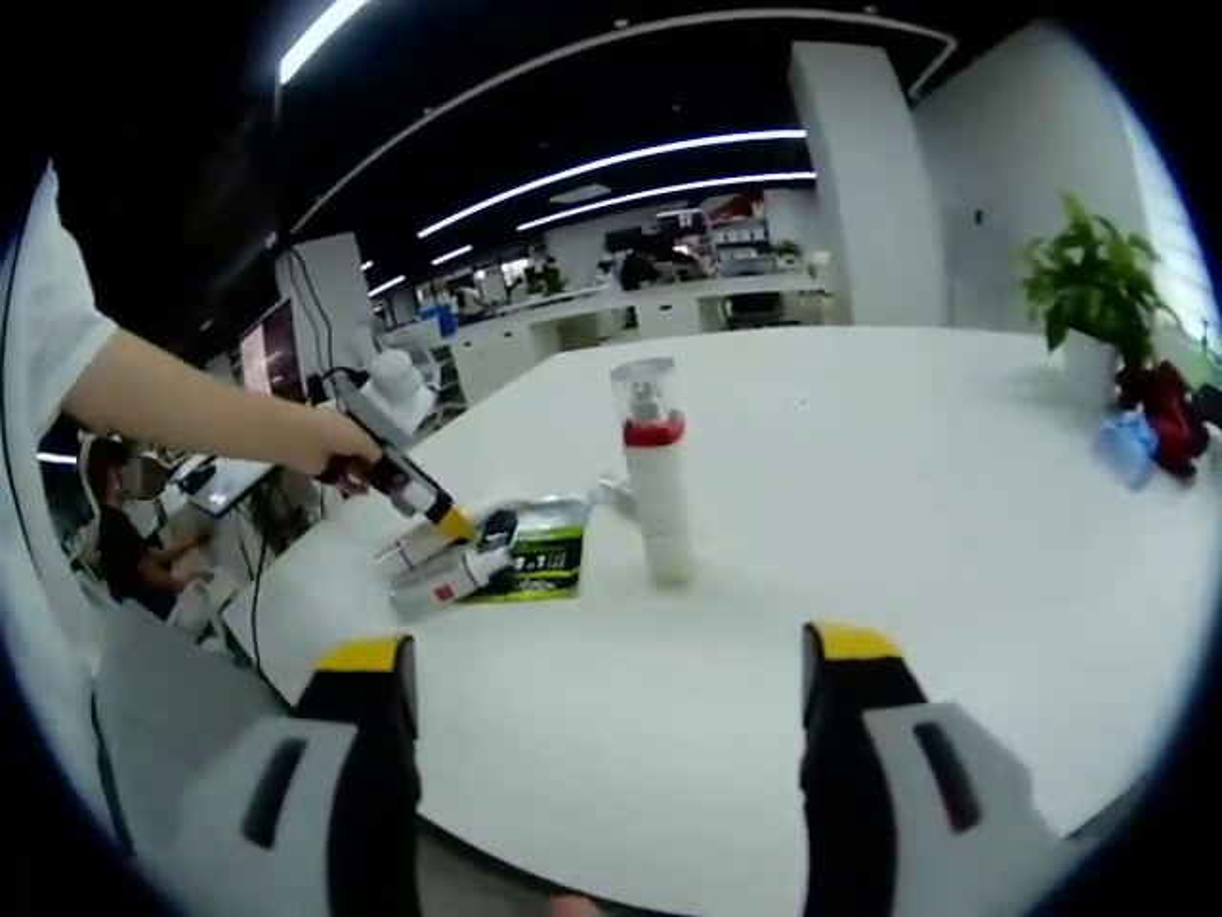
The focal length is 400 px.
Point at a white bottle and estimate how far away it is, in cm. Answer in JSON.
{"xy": [655, 428], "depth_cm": 24.7}
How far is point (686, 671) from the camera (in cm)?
22.3
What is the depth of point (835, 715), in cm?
5.7
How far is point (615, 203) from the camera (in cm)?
507.1
